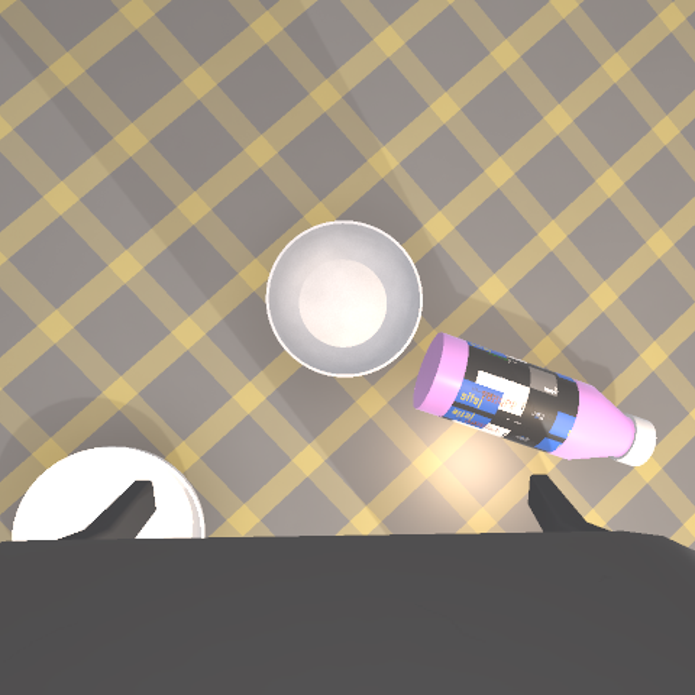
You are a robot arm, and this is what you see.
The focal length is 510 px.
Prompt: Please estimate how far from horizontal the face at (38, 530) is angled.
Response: 54°

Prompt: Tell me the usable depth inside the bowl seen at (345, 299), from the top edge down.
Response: 1.3 inches

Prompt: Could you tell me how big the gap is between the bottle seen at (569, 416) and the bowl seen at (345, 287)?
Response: 0.6 inches

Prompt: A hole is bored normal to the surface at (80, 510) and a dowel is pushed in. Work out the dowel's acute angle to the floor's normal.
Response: 0°

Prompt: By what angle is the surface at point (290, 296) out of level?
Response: 45°

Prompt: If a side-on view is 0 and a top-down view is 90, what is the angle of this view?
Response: 87°

